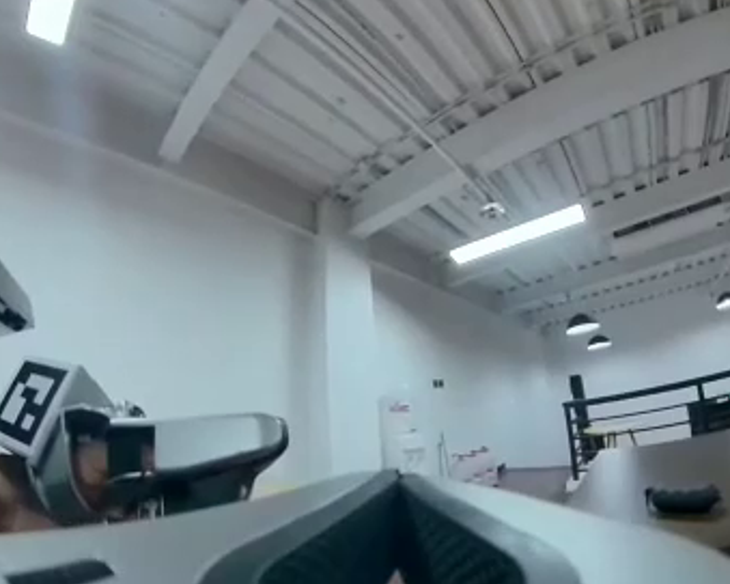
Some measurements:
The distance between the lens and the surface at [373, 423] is 7.8 ft.
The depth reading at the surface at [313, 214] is 9.0 ft.
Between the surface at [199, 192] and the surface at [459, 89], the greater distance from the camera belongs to the surface at [199, 192].
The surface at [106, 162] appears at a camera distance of 5.7 ft.
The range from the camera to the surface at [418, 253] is 12.1 ft.
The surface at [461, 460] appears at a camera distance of 10.5 ft.
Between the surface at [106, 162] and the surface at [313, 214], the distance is 5.2 ft.
